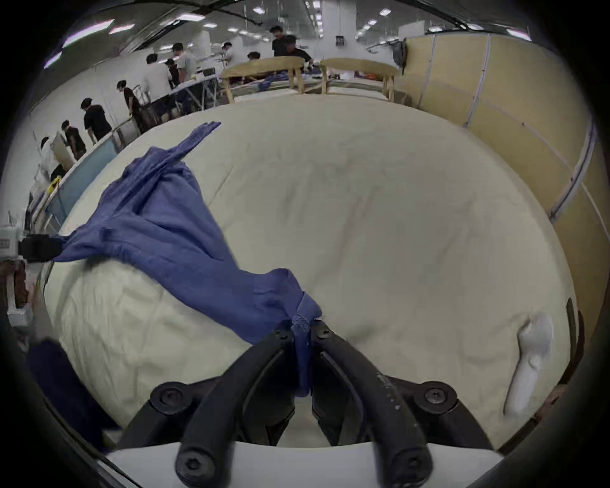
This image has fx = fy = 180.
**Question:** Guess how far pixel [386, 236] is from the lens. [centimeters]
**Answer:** 17.7 centimeters

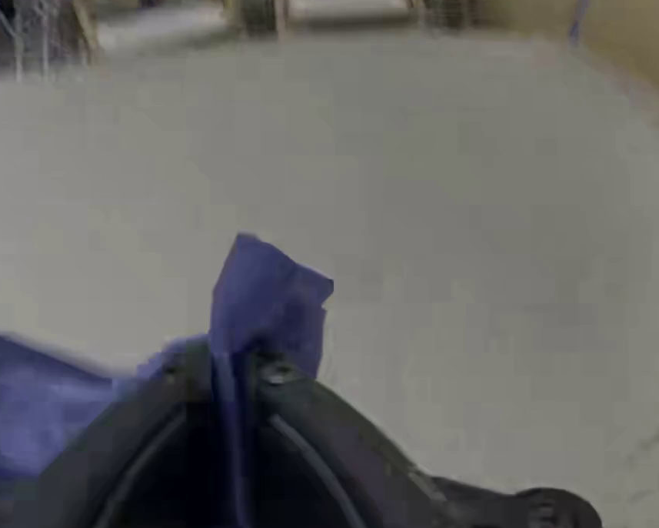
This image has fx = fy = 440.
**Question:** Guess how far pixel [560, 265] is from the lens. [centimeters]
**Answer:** 47.0 centimeters

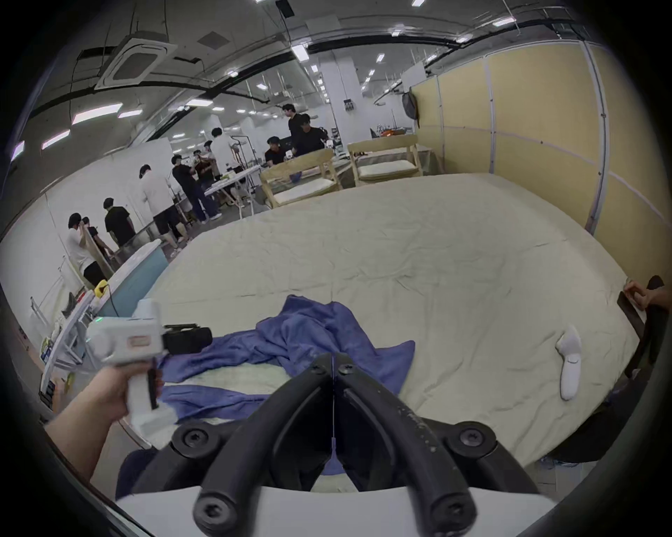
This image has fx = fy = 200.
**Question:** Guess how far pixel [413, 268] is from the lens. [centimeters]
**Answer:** 43.9 centimeters

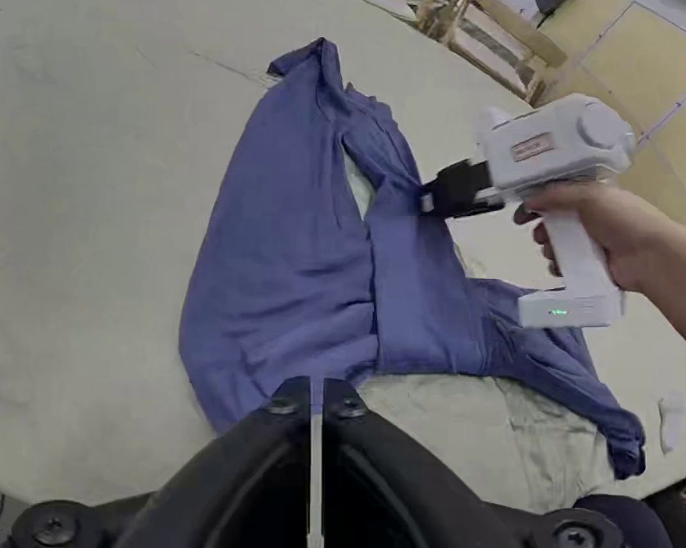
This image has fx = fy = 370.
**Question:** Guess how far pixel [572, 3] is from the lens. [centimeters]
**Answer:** 211.4 centimeters

